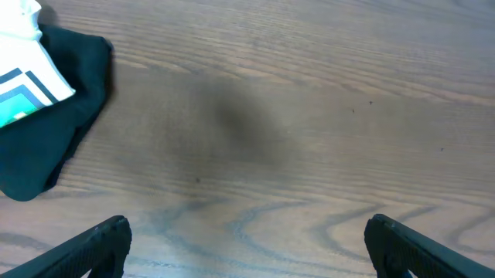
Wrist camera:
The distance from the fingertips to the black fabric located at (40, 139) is 28.7 centimeters.
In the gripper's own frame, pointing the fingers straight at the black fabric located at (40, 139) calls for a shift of 22.6 centimeters to the left and 4.6 centimeters down.
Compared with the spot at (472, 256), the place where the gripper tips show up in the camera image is higher.
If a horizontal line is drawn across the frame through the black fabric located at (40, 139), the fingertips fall below it.
